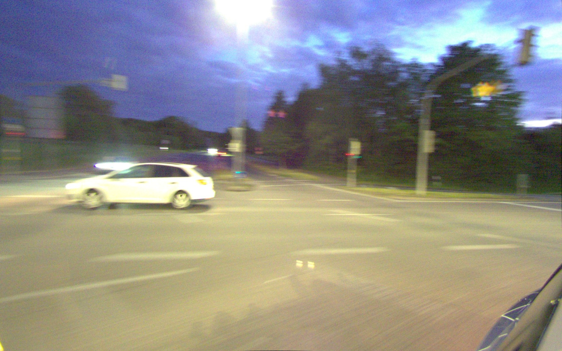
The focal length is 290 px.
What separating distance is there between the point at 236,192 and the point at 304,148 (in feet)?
97.4

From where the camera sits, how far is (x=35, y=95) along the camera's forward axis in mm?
23486

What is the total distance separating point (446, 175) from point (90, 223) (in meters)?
28.9

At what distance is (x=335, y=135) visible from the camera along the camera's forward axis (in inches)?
1232

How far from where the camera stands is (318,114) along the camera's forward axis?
34004mm

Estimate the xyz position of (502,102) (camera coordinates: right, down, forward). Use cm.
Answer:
(1878, -561, 2418)

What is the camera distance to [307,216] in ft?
27.7

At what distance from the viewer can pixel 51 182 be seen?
16270 mm

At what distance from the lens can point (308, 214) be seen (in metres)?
8.81

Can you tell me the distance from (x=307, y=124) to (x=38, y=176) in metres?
26.3

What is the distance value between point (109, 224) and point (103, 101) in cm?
5052

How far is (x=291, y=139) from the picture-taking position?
37524 mm

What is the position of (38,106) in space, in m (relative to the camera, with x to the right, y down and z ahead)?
(-19.38, -5.12, 23.57)

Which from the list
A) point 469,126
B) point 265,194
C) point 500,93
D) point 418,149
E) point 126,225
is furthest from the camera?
point 418,149

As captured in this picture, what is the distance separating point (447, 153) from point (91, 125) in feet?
147

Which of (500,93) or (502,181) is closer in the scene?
(500,93)

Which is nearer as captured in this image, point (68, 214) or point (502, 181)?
point (68, 214)

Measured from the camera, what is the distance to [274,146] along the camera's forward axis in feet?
123

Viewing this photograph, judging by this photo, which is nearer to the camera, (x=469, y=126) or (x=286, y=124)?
(x=469, y=126)

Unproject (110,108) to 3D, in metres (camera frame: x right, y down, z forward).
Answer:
(-29.51, -10.78, 51.36)

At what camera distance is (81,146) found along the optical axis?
4186 centimetres

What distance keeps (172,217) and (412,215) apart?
282 inches

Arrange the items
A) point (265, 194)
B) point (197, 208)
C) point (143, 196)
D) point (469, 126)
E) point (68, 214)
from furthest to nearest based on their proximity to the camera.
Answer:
1. point (469, 126)
2. point (265, 194)
3. point (197, 208)
4. point (143, 196)
5. point (68, 214)
